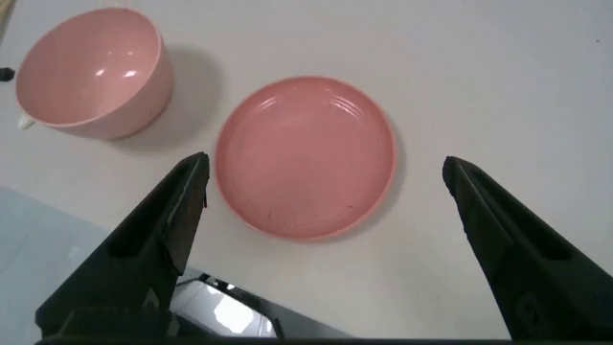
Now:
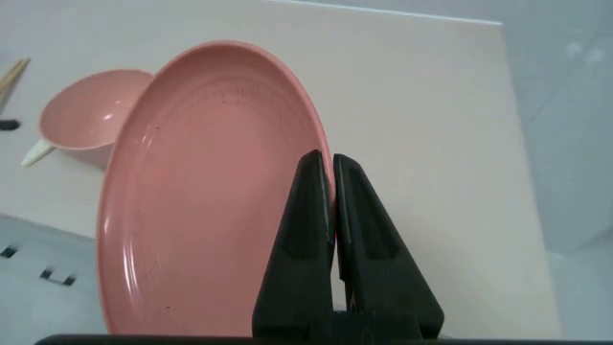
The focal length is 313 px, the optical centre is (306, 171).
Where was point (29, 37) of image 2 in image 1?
out of view
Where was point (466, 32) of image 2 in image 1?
out of view
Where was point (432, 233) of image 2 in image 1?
hidden
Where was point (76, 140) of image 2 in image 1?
[66, 104]
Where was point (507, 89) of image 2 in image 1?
out of view
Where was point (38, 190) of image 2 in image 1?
[37, 159]
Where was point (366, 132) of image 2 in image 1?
[421, 96]
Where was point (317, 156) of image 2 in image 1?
on the gripper
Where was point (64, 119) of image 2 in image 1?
[48, 78]
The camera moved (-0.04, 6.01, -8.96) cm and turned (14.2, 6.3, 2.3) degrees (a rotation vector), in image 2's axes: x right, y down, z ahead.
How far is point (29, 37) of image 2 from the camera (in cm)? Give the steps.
In image 1: out of view, so can't triangulate
Estimated depth ≈ 66.4 cm
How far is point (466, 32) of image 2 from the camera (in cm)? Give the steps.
In image 1: out of view, so can't triangulate
Estimated depth ≈ 60.8 cm
